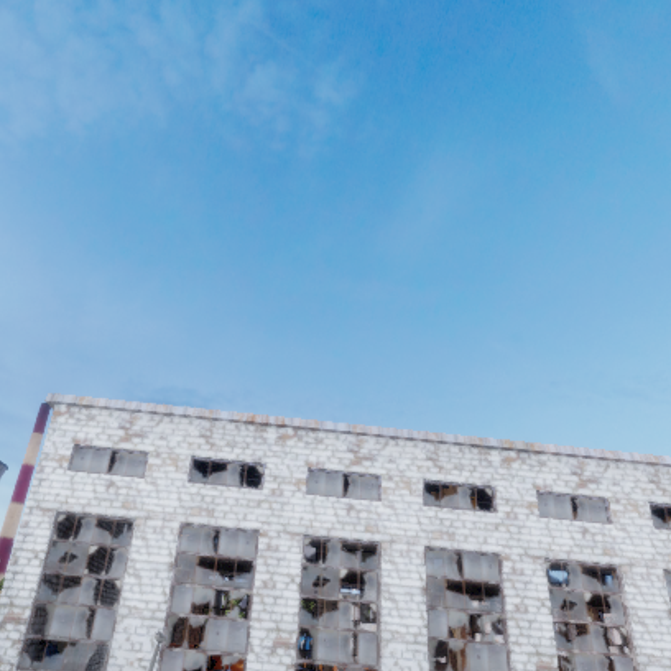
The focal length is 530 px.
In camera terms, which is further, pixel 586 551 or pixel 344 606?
pixel 344 606

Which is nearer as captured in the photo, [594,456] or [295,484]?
[295,484]

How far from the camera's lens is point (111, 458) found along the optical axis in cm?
2524

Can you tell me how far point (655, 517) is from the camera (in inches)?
1231

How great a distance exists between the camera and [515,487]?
68.7 feet

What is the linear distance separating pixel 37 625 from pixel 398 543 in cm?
1432

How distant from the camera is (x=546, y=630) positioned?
60.2 feet

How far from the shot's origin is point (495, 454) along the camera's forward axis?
848 inches

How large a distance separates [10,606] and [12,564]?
1.33m

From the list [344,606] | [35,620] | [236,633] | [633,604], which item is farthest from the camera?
[236,633]

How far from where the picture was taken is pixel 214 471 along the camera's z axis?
28168 mm

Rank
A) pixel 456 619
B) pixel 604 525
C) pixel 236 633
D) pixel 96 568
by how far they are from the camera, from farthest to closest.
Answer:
1. pixel 236 633
2. pixel 456 619
3. pixel 96 568
4. pixel 604 525

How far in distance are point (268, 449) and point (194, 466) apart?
7700 mm

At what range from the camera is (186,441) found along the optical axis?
1960cm

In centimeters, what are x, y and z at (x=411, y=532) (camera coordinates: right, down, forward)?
(277, 755, 1931)

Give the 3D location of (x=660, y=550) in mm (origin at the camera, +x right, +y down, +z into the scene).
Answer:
(12166, 8424, 20640)

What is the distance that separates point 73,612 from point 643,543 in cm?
2643

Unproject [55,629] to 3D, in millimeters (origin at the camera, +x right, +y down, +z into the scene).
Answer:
(-11972, 12712, 20004)

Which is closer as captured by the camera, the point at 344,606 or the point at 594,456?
the point at 594,456

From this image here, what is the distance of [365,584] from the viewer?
34054 millimetres

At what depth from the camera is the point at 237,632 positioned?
227 feet

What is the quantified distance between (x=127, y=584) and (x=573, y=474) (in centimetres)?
1752

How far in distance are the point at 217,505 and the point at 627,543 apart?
613 inches
